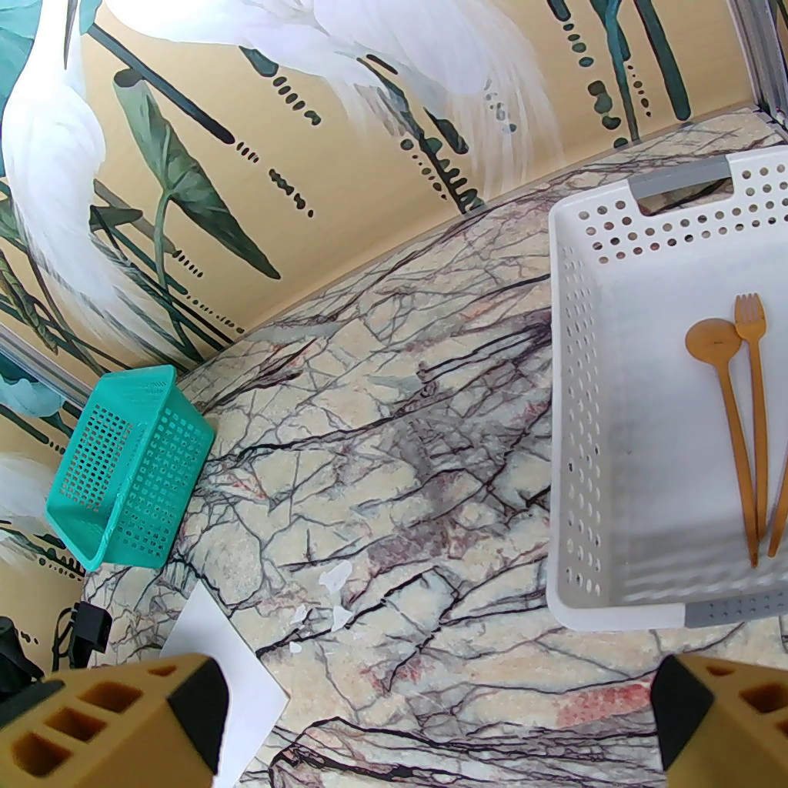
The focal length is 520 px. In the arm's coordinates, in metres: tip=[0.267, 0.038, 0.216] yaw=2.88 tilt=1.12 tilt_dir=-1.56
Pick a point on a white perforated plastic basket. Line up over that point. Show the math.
White perforated plastic basket: pixel (569, 385)
Going straight down, the gripper lands at: (638, 662)
Error right in the picture ≈ -0.007 m
Error up in the picture ≈ 0.154 m
Picture right, in the arm's axes = (cos(yaw), sin(yaw)) = (cos(2.88), sin(2.88)) = (-0.966, 0.259)
Picture up, in the arm's axes = (-sin(yaw), cos(yaw)) = (-0.259, -0.966)
Move = error right · picture right + error up · picture up = -0.007 · (-0.966, 0.259) + 0.154 · (-0.259, -0.966) = (-0.033, -0.151) m
Target = tip + move = (0.267, 0.038) + (-0.033, -0.151) = (0.234, -0.113) m
Distance to move = √((-0.033)² + (-0.151)²) = 0.155 m
Lined up to begin with (within 0.02 m)? 0.155 ≥ 0.02, so no
